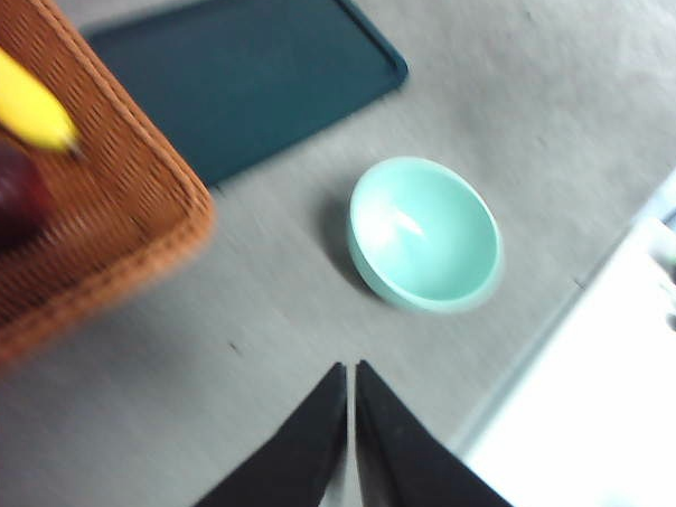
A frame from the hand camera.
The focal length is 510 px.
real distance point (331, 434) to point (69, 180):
32.8 centimetres.
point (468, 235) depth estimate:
41.8 centimetres.
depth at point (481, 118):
52.7 centimetres.
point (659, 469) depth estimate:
41.0 centimetres.
